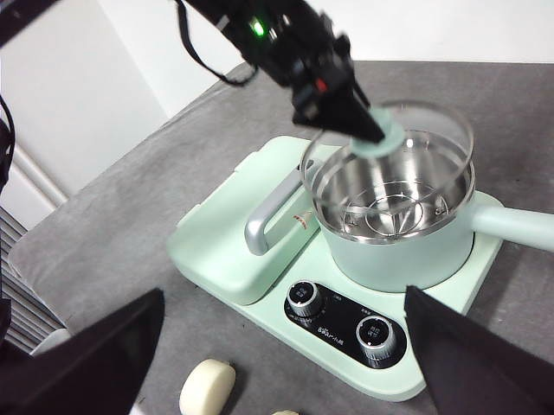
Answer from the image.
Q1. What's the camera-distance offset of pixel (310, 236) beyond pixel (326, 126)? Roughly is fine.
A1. 0.12 meters

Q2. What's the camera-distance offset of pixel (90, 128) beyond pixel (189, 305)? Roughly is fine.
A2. 0.93 meters

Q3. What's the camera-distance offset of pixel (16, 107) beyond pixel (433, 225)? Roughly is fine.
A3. 0.95 meters

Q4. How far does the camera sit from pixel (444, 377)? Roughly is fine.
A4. 0.10 meters

